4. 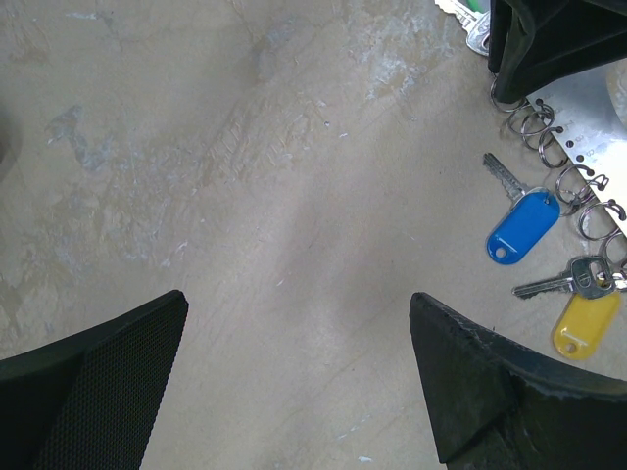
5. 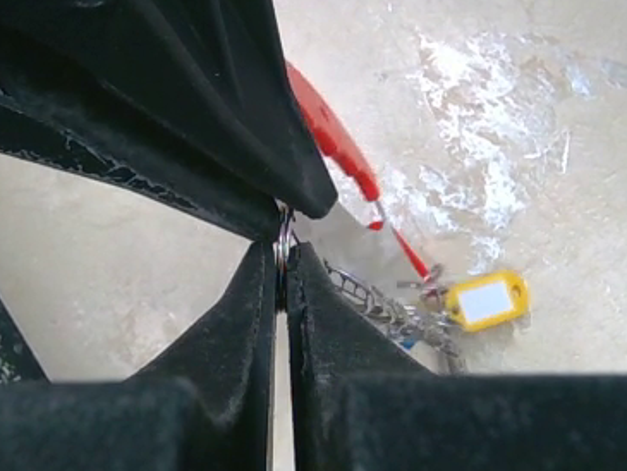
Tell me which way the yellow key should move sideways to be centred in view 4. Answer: left
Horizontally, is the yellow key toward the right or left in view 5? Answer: right
